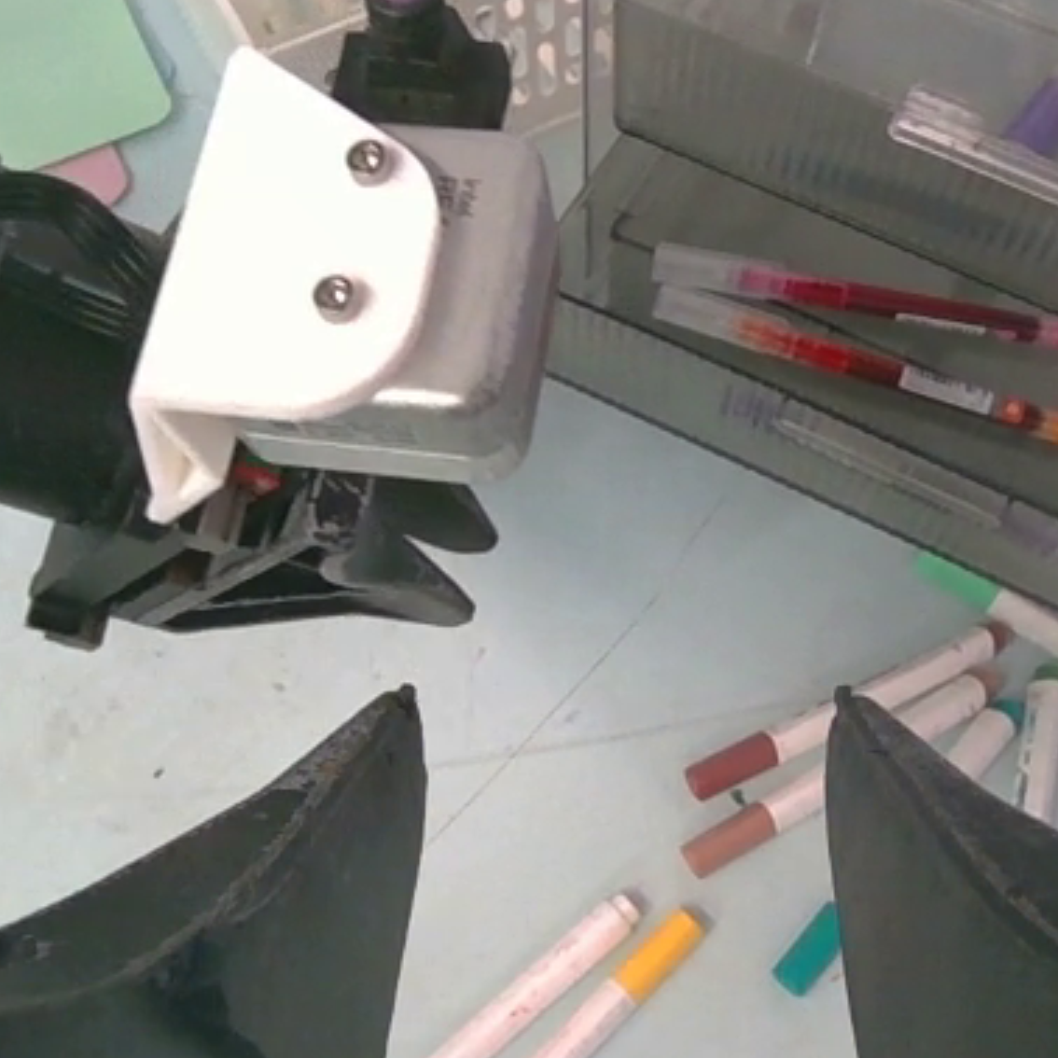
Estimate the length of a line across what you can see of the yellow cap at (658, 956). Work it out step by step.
Real size: about 3.1 cm
Edge pixels: (626, 989), (698, 918)
Size in the image = sqrt((698 - 626)^2 + (989 - 918)^2) = 101 px
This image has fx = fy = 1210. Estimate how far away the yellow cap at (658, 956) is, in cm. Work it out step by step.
Depth = focal length * real size / size in the image = 1210 * 3.1 / 101 = 37.1 cm
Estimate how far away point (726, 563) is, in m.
0.436
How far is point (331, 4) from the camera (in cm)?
45.1
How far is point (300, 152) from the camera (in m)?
0.153
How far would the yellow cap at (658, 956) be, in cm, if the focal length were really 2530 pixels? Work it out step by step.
Depth = focal length * real size / size in the image = 2530 * 3.1 / 101 = 77.7 cm
